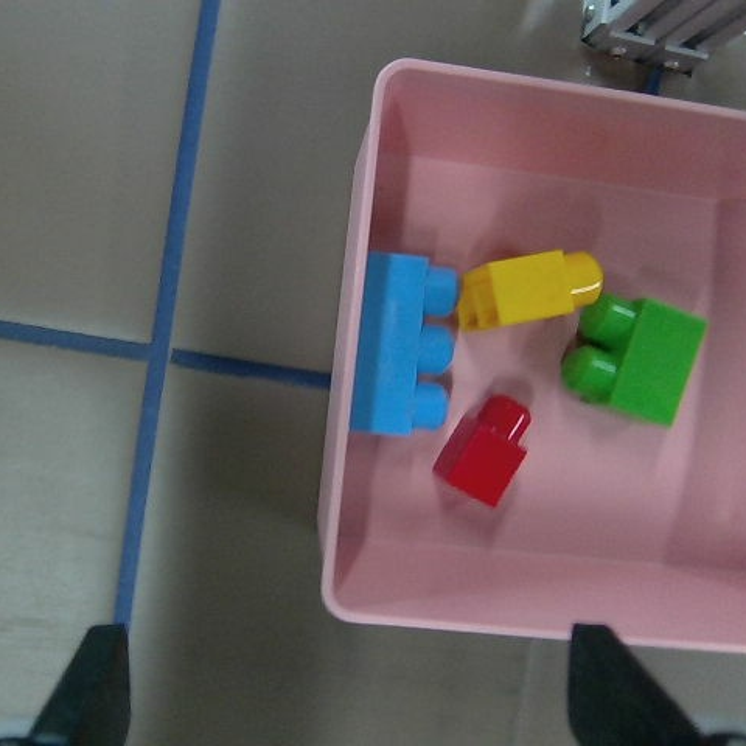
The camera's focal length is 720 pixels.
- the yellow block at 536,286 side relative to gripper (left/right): right
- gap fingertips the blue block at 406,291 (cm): 24
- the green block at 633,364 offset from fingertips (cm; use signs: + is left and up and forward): (-16, 4, 23)
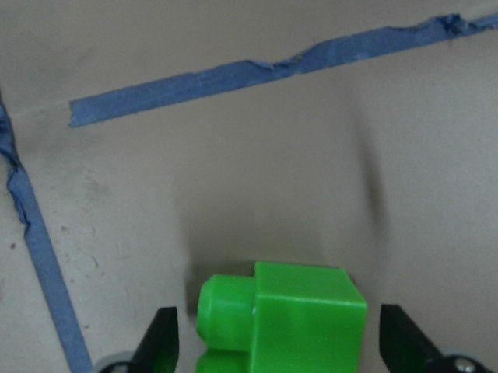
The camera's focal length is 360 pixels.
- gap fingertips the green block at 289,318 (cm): 4
